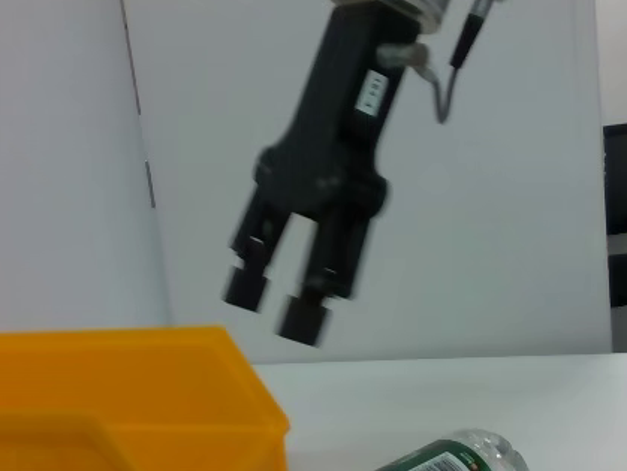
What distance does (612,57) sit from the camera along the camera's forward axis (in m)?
2.675

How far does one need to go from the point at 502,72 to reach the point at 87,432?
0.490 m

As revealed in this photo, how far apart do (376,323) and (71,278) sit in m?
0.280

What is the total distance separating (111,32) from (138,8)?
35mm

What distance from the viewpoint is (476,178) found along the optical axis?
78.3 centimetres

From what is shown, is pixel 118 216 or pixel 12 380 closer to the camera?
pixel 12 380

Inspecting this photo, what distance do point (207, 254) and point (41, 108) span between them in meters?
0.227

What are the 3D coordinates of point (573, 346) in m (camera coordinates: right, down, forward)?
(0.223, 0.096, 0.795)

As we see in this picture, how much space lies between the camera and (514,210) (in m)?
0.782

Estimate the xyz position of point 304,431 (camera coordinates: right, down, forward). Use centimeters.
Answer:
(-0.7, 14.7, 67.6)

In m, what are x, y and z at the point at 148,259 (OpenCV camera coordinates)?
(-0.154, 0.022, 0.845)

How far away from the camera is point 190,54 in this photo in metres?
0.817

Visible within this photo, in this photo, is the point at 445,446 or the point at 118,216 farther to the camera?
the point at 118,216

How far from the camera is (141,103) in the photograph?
83.6cm

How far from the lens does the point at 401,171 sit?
79.6 centimetres

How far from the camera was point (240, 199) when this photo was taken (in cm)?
83.6

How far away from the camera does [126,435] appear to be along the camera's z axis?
1.802 feet

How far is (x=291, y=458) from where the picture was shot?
2.065ft

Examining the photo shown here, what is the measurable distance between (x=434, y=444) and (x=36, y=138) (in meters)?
0.387

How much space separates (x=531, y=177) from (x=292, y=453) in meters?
0.313

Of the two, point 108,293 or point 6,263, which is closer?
point 6,263

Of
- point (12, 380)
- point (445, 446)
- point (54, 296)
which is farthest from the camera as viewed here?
point (54, 296)

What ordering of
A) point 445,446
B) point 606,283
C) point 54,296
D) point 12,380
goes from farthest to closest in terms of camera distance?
point 606,283, point 54,296, point 12,380, point 445,446
